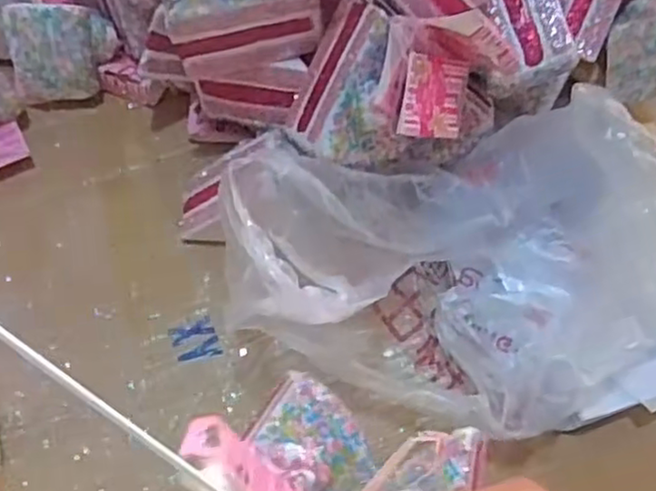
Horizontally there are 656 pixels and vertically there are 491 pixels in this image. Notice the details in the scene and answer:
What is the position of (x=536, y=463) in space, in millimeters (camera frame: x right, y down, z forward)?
(126, 131, 400)

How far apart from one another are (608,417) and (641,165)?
6.00 inches

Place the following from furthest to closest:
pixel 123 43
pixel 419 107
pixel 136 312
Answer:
pixel 123 43
pixel 136 312
pixel 419 107

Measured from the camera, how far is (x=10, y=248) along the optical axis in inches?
18.57

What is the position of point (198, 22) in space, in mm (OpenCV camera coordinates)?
(-74, -128, 405)

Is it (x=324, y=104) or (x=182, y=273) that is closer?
(x=324, y=104)

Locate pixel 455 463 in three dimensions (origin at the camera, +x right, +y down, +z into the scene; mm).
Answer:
(59, 100, 305)

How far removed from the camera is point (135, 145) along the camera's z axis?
50.6 centimetres

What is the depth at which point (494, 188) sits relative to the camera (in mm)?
416

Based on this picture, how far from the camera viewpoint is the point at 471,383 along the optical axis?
0.395 metres

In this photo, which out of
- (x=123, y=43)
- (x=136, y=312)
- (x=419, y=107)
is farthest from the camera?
(x=123, y=43)

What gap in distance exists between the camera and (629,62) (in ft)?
1.514

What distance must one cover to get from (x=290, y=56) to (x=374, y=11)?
0.220 feet

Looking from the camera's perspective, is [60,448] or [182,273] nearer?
[60,448]

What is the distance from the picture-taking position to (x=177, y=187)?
48.6cm

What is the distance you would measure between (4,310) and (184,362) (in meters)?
0.123

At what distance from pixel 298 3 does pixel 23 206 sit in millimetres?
239

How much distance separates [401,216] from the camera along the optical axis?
401 millimetres

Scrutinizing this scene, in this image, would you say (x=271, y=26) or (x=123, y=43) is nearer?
(x=271, y=26)

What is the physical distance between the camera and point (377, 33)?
15.36 inches

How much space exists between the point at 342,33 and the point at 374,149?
70mm

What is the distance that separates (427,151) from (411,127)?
62 millimetres

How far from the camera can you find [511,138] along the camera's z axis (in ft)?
1.362
